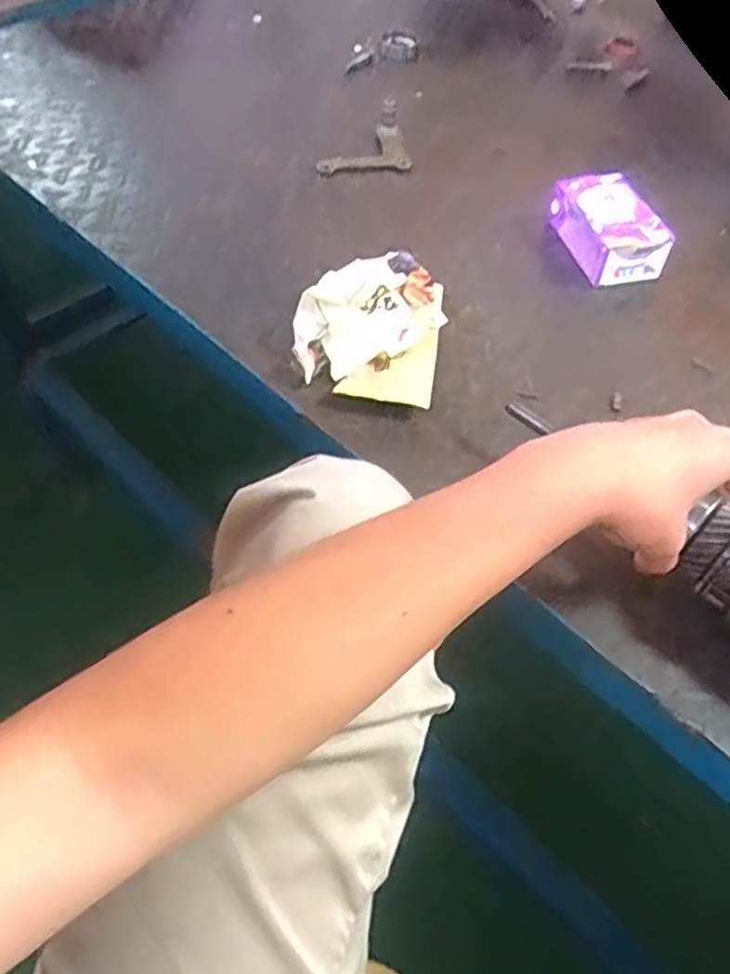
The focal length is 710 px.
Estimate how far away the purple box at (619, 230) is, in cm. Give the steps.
Endpoints: (552, 229), (670, 230)
Physical size ≈ 10.6 cm
Apparent size = √((670 - 552)² + (230 - 229)²) = 118 px
Distance from the camera = focal length · physical size / apparent size = 710 · 10.6 / 118 = 63.8 cm
